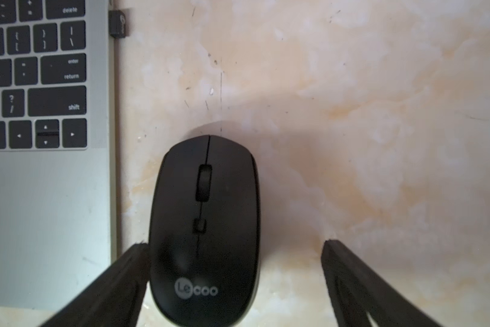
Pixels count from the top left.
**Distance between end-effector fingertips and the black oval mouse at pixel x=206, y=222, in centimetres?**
2.1 cm

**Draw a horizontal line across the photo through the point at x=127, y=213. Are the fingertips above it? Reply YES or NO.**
NO

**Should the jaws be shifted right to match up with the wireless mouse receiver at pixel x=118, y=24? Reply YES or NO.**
NO

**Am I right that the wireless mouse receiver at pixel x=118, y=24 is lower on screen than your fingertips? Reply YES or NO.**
NO

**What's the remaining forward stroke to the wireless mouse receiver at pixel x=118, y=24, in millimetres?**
83 mm

